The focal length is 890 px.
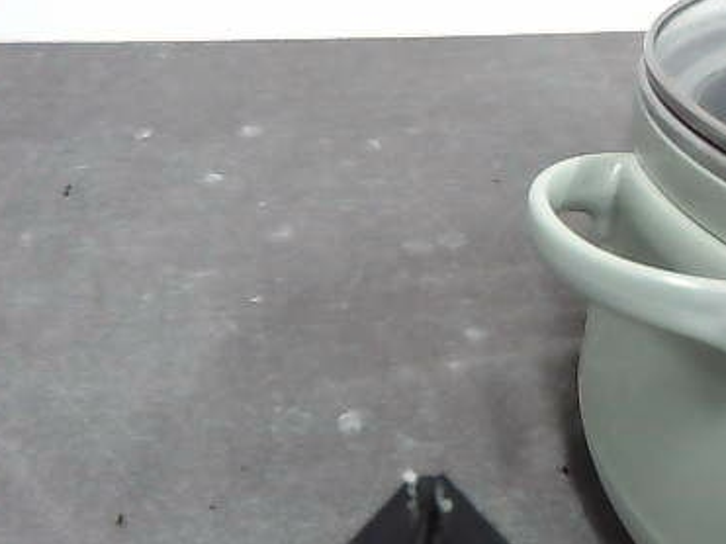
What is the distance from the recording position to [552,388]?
0.337 m

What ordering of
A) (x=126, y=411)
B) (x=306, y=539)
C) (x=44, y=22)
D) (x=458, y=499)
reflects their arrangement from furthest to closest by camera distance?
(x=44, y=22) → (x=126, y=411) → (x=306, y=539) → (x=458, y=499)

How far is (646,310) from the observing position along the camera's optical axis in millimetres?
173

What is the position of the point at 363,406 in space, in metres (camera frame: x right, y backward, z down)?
(0.000, -0.332, 0.050)

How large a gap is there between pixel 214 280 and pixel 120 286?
0.042 m

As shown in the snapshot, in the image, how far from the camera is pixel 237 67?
685 mm

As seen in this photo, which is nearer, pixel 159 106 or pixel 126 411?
pixel 126 411

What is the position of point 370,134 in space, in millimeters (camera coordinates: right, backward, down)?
(5, -568, -87)

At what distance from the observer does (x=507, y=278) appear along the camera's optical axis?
1.340 feet

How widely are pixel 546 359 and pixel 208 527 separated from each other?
0.150m

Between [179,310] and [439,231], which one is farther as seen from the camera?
[439,231]

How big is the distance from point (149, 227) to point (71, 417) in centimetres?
15.2

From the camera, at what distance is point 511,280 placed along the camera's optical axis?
40.8 centimetres

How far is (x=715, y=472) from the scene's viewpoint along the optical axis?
197 mm

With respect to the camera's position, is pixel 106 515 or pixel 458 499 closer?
pixel 458 499

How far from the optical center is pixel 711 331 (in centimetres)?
17.0

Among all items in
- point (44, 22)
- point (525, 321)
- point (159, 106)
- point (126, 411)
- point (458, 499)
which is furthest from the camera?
point (44, 22)

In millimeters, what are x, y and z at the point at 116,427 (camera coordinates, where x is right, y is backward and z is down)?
(-89, -326, 57)

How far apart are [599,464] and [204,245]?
0.251m

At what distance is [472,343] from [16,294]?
0.204m

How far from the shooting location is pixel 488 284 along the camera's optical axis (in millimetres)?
405

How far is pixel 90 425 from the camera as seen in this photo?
1.076ft

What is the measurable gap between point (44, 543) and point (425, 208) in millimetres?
263
